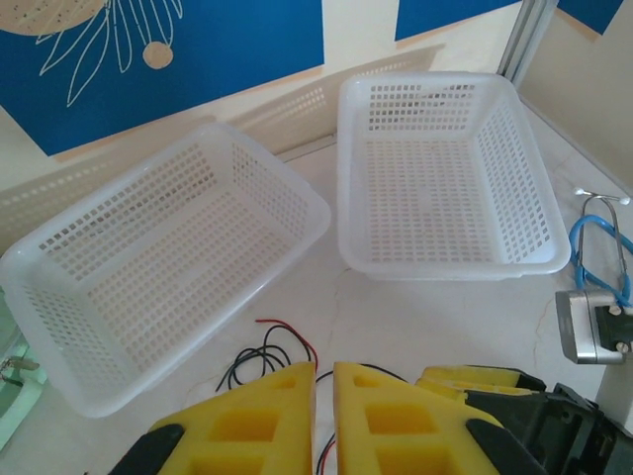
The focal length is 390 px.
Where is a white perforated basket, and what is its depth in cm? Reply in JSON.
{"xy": [447, 197], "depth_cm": 60.0}
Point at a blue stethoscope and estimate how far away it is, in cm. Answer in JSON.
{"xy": [584, 276], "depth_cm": 51.8}
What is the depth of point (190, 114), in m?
0.57
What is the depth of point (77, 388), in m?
0.39
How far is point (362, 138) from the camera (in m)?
0.67
